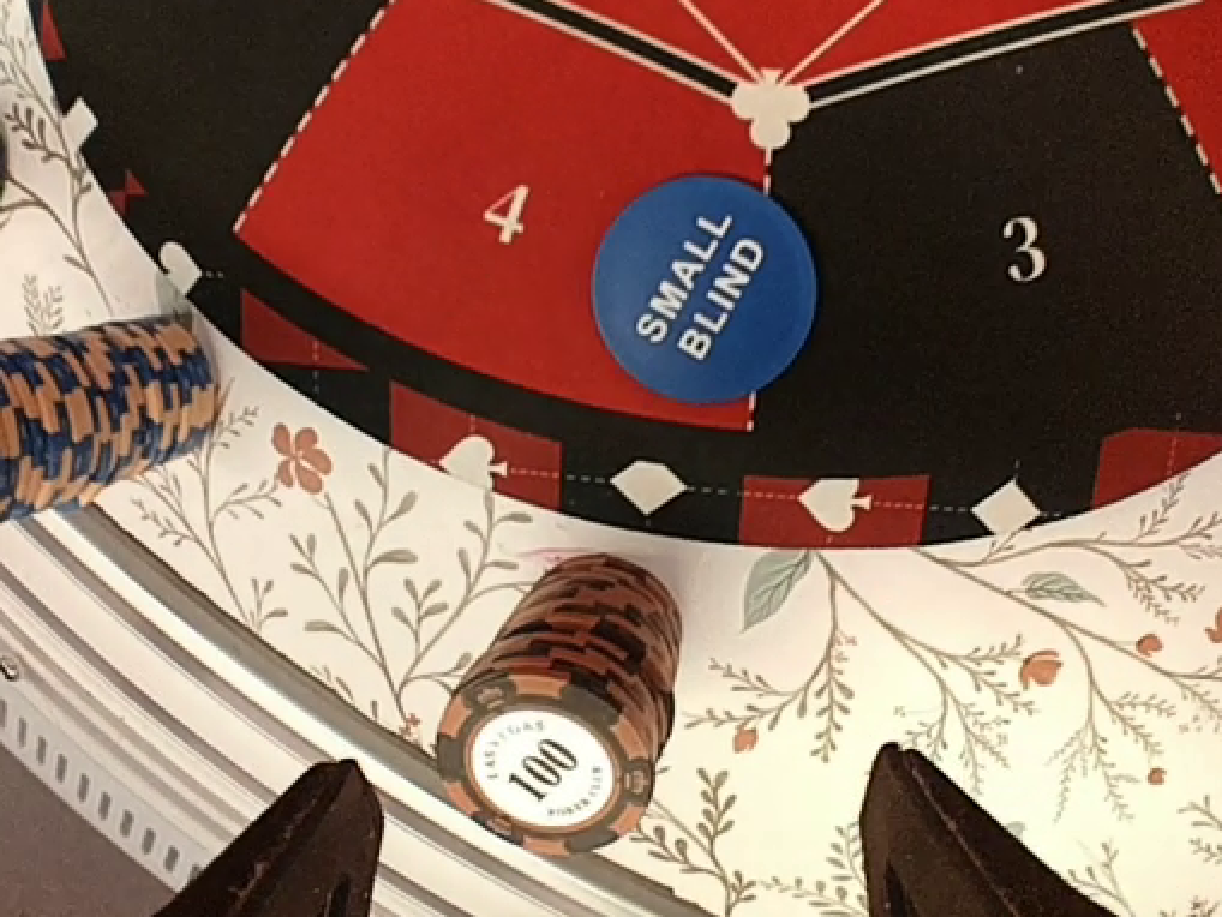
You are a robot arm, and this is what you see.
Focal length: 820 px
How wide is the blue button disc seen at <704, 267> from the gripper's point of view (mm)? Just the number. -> 47
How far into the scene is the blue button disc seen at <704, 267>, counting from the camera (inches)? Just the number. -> 6.7
